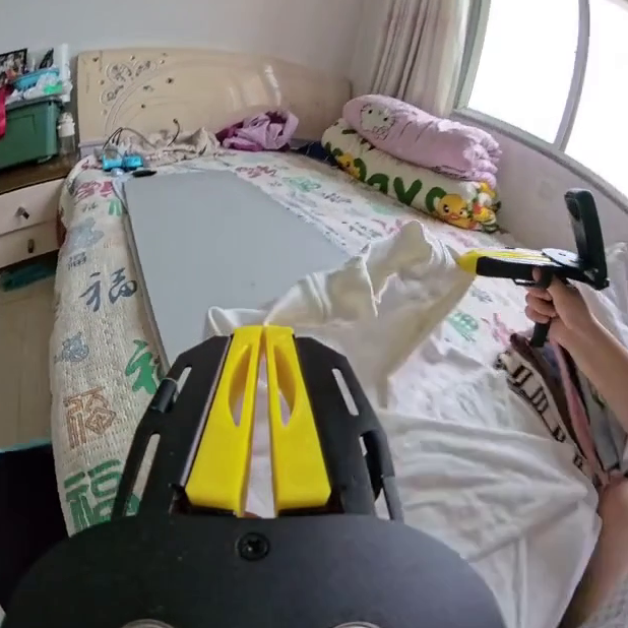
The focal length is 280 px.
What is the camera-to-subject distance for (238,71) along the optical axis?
1.378 meters

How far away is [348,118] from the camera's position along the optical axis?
4.609 feet

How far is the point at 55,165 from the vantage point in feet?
2.819

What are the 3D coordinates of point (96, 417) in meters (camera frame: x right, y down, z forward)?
(-0.264, 0.129, 0.268)

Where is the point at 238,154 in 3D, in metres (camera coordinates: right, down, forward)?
(-0.377, -0.859, 1.357)

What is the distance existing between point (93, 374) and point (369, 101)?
1701 millimetres

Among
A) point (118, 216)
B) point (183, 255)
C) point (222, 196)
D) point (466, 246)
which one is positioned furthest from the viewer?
point (466, 246)

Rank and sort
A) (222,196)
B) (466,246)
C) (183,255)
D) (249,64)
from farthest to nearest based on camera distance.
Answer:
1. (249,64)
2. (466,246)
3. (222,196)
4. (183,255)

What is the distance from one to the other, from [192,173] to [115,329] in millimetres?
866

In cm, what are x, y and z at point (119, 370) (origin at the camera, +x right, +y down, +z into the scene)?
(-26.4, 7.8, 32.6)

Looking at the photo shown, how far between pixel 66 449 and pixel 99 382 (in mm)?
103

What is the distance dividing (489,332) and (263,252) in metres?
0.542

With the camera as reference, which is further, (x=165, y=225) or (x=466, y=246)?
(x=466, y=246)

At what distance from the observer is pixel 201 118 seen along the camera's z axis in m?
1.422

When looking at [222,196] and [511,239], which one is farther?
[511,239]

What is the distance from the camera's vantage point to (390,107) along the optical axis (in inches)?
49.11

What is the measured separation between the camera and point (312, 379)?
9.4cm

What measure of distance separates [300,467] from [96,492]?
0.302 meters

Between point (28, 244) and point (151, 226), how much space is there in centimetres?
94.5

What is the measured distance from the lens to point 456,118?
1.502m

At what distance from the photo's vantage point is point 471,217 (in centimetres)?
120.5

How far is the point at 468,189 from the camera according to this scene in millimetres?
1106

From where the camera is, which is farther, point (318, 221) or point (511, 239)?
point (511, 239)
